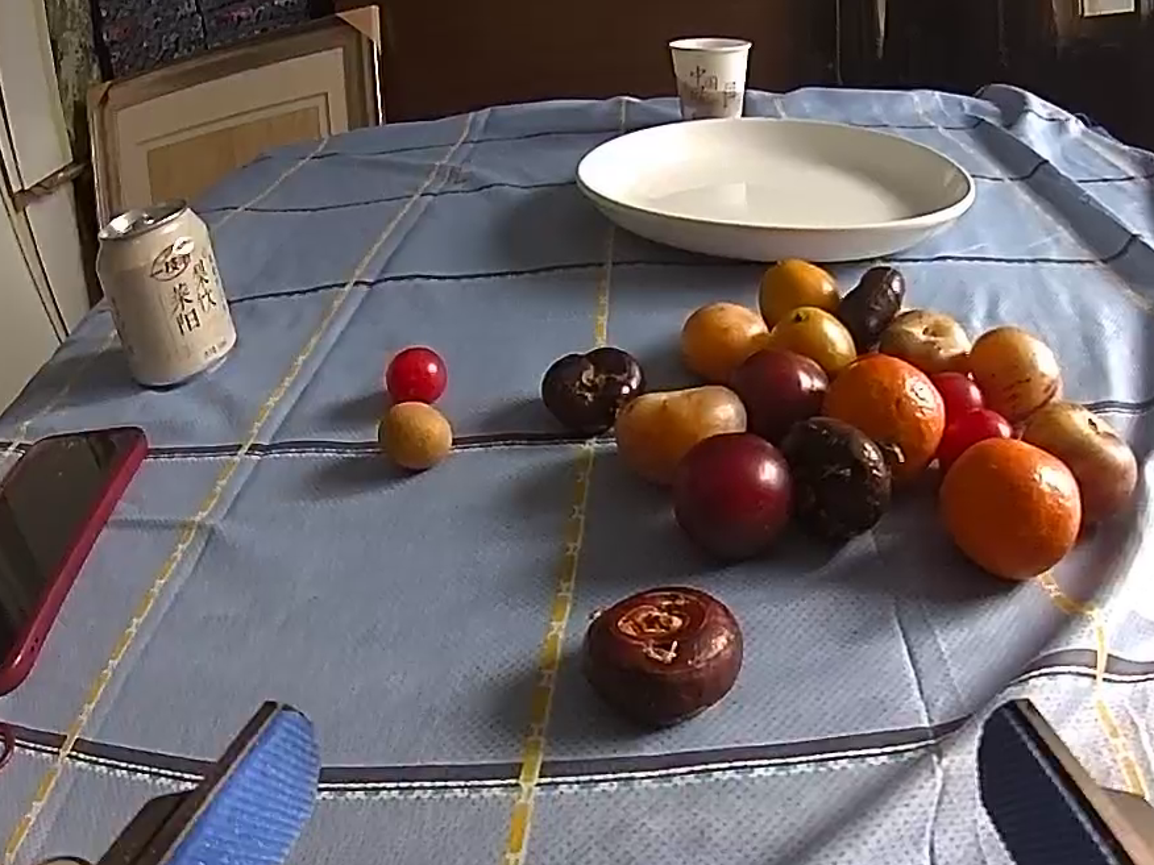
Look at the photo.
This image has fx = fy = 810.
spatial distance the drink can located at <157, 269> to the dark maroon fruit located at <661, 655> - 33 centimeters
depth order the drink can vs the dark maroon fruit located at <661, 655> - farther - The drink can
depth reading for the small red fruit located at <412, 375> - 34 centimeters
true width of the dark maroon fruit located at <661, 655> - 4 centimeters
